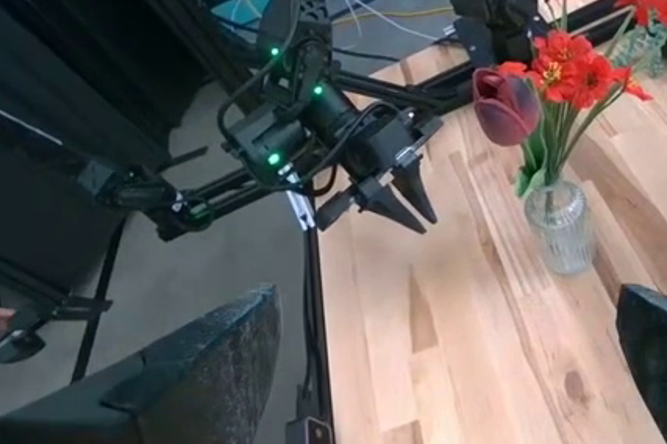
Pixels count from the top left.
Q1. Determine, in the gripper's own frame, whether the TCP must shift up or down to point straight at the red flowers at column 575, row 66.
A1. You'd move up.

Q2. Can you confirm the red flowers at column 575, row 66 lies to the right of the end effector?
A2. yes

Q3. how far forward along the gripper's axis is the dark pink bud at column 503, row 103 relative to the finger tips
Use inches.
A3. About 7.4 in, forward only.

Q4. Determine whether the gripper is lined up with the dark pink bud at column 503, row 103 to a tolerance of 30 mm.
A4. no

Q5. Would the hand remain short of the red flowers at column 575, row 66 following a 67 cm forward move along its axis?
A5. no

